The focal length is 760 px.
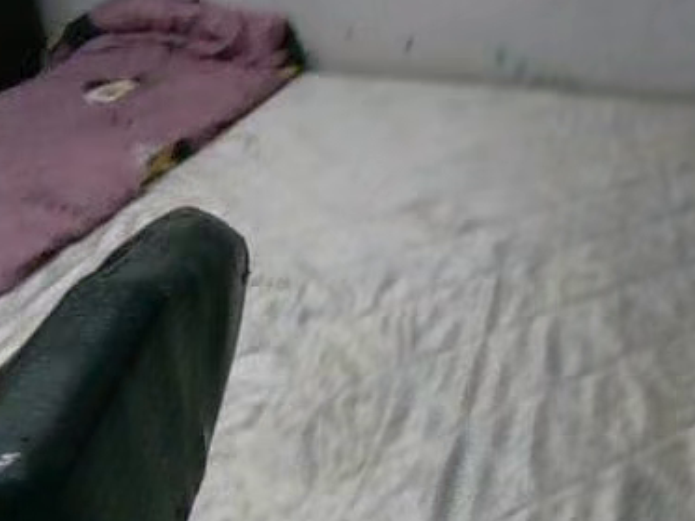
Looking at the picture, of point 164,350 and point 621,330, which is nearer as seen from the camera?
point 164,350

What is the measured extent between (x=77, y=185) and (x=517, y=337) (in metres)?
0.632

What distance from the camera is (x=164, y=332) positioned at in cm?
7.6

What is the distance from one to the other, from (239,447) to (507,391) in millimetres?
245

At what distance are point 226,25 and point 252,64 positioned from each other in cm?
10.1

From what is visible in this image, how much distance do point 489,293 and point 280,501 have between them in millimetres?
342

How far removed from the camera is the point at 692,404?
0.682 m

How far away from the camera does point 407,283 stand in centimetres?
87.1

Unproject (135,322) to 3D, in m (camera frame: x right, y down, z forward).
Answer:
(-0.019, 0.006, 0.073)

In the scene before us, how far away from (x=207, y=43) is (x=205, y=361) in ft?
4.878

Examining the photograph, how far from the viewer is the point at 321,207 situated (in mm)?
1039

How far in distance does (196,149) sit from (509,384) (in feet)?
2.289

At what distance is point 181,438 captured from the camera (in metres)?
0.083

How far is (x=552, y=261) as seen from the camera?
2.941 feet

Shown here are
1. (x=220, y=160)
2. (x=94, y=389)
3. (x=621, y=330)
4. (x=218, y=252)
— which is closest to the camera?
(x=94, y=389)

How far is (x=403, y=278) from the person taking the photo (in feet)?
2.884

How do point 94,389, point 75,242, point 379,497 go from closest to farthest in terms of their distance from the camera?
point 94,389
point 379,497
point 75,242

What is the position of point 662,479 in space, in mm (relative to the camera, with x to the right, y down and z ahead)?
(258, 180, 611)

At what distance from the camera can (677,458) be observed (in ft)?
2.064

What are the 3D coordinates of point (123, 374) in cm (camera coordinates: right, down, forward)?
(-1.9, 1.0, 6.9)

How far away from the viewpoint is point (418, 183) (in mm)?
1090

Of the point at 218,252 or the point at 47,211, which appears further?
the point at 47,211

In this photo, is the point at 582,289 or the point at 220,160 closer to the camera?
the point at 582,289
